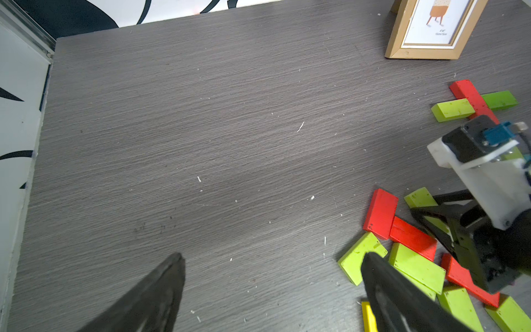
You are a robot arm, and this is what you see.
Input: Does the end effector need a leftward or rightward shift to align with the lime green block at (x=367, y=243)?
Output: right
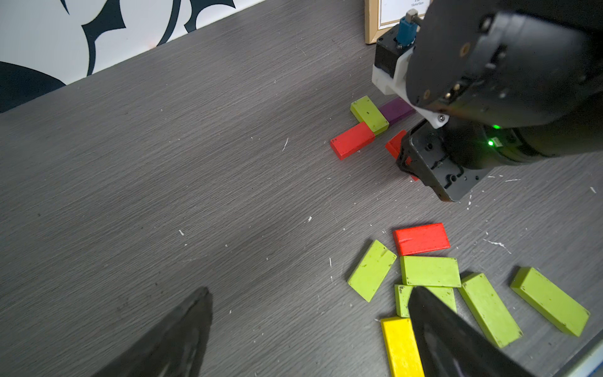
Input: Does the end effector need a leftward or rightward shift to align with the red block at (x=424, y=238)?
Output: right
